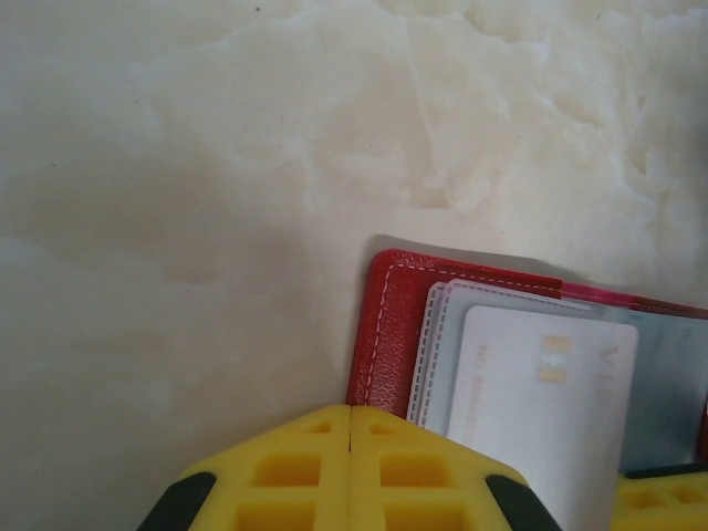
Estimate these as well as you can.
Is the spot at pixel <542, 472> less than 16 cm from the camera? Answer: yes
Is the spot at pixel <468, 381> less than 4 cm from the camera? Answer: no
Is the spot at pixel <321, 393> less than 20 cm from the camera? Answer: yes
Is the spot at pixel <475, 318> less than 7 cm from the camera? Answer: no
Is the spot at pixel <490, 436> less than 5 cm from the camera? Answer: no
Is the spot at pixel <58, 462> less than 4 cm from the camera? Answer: no
